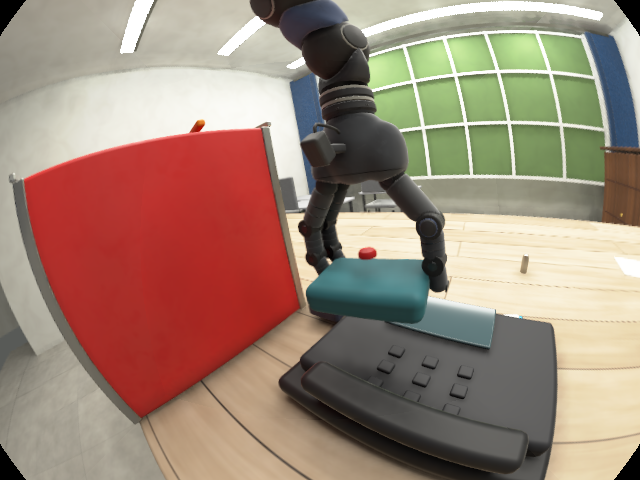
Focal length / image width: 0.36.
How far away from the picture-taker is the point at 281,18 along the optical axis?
15.6cm

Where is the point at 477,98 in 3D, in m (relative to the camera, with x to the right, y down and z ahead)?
(2.322, -2.086, 2.350)

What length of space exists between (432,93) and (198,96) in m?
3.669

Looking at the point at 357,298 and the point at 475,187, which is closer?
the point at 357,298

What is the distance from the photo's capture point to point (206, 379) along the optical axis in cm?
34.4

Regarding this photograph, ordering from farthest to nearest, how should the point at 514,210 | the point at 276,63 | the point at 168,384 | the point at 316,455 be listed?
the point at 276,63
the point at 514,210
the point at 168,384
the point at 316,455

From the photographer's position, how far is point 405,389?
215 mm

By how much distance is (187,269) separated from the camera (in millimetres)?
328

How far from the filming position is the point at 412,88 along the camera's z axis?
289.9 centimetres

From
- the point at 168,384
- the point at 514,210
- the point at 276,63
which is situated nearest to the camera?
the point at 168,384

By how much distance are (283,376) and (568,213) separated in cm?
486.5

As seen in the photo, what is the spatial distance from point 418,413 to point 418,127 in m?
3.802

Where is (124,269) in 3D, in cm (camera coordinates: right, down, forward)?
(-28.3, 4.3, 24.4)

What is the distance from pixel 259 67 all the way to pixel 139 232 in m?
4.507

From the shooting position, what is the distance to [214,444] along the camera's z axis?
21.2 centimetres

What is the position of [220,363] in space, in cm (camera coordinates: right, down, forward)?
(-19.4, 24.1, 37.3)

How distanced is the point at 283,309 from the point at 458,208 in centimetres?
422.6

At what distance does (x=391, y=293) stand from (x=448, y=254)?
1.946 ft

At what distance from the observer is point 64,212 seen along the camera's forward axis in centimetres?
16.5

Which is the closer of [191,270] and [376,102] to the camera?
[191,270]

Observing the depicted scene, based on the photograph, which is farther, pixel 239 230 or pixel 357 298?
pixel 239 230

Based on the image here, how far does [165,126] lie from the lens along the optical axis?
246.7 centimetres

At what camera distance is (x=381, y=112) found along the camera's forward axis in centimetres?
338.6
